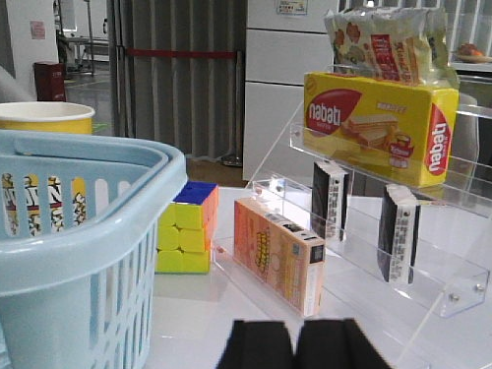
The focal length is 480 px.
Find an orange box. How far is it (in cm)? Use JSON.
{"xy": [388, 128], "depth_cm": 47.9}
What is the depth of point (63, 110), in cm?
59.8
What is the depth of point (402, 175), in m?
0.48
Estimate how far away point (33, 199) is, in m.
0.40
